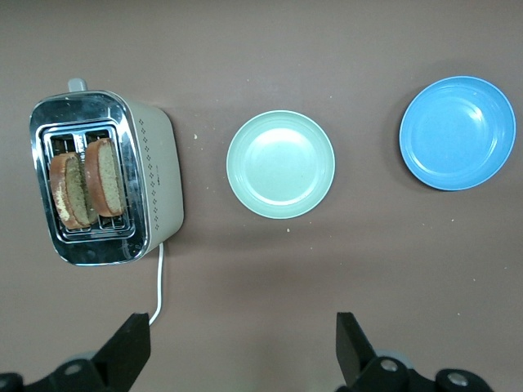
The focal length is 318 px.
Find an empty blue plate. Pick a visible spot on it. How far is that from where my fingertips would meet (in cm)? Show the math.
Where the fingertips would meet: pixel (244, 318), depth ≈ 16.4 cm
Empty blue plate: pixel (457, 131), depth ≈ 56.6 cm
Forward = object depth − fingertip depth = 56.6 − 16.4 = 40.2 cm
Right of the fingertips ≈ 35.8 cm
Down from the fingertips ≈ -18.4 cm
Distance = √(forward² + right² + down²) = √(40.2² + 35.8² + (-18.4)²) = 56.9 cm
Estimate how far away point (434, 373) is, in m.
0.65
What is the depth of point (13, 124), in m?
0.63
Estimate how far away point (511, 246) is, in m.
0.60
